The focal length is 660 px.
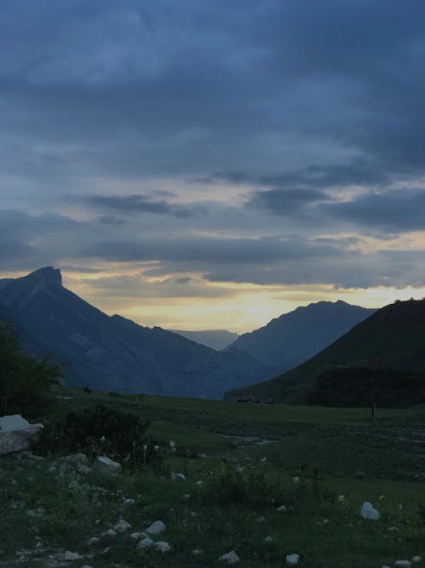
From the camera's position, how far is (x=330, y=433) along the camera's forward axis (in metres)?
34.7

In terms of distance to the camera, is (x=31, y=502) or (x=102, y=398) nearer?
(x=31, y=502)

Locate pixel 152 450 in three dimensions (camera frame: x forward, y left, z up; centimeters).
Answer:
(2011, 183, -507)

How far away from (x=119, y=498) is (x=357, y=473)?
14941mm

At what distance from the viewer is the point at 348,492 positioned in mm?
21016

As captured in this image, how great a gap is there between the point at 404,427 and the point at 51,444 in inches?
1076

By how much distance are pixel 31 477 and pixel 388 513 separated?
337 inches

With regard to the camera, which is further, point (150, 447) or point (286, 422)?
point (286, 422)

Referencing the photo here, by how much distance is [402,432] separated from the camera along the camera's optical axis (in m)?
36.6

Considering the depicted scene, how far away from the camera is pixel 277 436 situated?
44156 millimetres

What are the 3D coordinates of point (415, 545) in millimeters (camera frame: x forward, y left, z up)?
(11000, -3394, -4369)

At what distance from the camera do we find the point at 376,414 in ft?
248

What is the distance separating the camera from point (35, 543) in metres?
11.0

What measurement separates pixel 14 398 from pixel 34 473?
38.0 feet

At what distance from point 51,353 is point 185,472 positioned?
15722 mm

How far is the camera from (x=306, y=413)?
68.7m

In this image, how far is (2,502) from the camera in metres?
13.9

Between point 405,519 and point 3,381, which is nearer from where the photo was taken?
point 405,519

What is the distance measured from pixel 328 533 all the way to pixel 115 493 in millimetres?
5255

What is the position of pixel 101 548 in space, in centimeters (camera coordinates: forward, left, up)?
(1066, 180, -429)

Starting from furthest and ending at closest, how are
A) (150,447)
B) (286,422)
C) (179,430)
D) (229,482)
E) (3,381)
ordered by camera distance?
(286,422) > (179,430) > (3,381) > (150,447) > (229,482)

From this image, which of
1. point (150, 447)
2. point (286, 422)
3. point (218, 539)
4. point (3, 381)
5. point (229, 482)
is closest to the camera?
point (218, 539)

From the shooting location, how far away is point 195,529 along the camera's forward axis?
11375 millimetres
